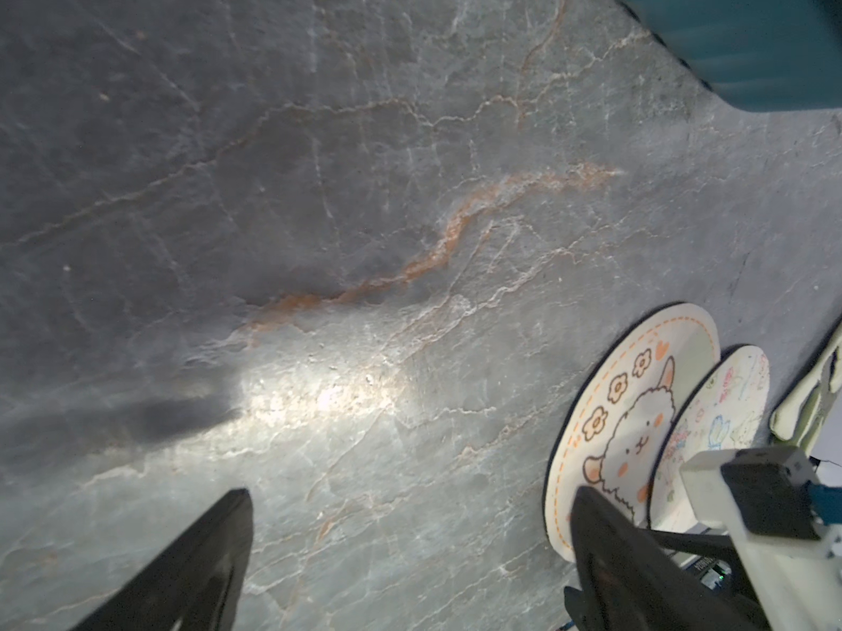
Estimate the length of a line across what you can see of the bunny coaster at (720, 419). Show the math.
Physical span ≈ 16.8 cm
Opposite edges: (650, 522), (766, 357)
Apparent span = √((766 − 650)² + (522 − 357)²) = 202 px
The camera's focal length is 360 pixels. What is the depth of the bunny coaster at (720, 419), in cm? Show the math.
Distance = focal length × physical span / apparent span = 360 × 16.8 / 202 = 29.9 cm
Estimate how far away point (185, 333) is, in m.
0.103
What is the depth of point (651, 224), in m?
0.189
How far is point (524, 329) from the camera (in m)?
0.166
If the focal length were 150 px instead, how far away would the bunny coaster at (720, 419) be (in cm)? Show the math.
Distance = focal length × physical span / apparent span = 150 × 16.8 / 202 = 12.5 cm
